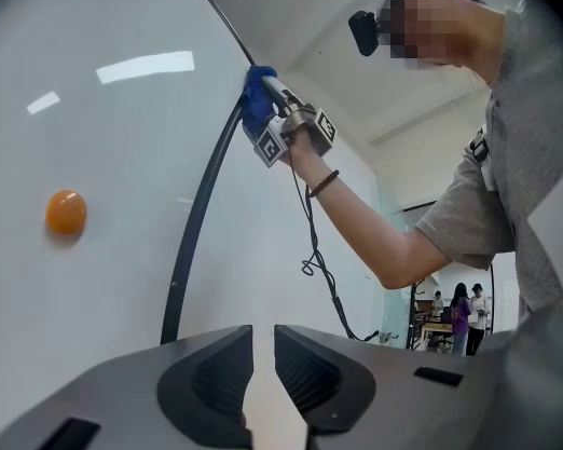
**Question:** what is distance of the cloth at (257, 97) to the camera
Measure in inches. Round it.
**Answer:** About 11 inches from the camera.

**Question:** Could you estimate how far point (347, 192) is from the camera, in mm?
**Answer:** 297 millimetres or so.

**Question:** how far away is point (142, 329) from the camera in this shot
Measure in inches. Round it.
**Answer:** 13 inches or so.

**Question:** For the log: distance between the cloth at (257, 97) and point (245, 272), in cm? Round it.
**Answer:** Estimated: 52 centimetres.

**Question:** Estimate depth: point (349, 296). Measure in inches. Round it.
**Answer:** It's 35 inches away.

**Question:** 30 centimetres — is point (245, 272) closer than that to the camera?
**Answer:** No.

